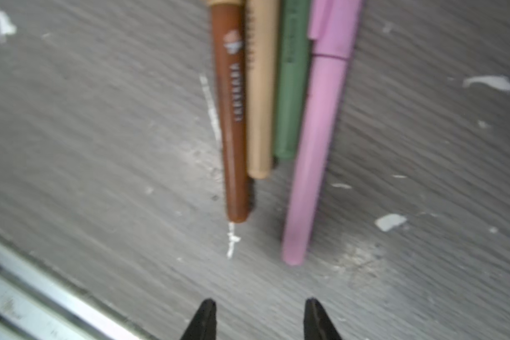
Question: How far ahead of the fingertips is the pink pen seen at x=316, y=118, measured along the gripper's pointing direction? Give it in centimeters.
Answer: 3.3 cm.

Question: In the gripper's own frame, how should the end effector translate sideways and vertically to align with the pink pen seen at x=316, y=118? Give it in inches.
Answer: 0.7 in to the right; 2.1 in up.

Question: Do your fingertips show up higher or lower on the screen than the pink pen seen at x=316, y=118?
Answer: Lower.

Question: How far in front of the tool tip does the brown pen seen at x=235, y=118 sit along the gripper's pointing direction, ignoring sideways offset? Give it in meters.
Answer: 0.038 m.

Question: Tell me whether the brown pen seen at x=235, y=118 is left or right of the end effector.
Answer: Left.

